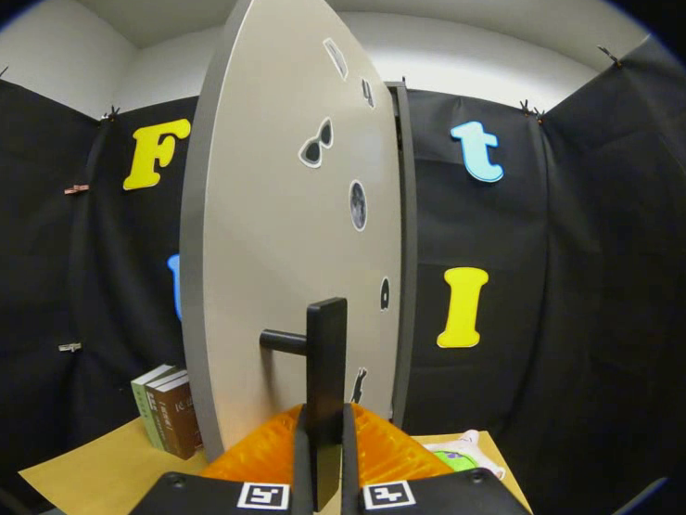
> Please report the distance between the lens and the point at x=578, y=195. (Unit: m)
0.780 m
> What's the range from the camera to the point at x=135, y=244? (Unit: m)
0.816 m
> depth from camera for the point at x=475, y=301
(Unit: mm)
839 mm
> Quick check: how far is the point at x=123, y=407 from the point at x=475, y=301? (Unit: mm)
1299 mm
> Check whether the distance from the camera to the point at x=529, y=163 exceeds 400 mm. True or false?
true
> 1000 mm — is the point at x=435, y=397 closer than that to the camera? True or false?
true
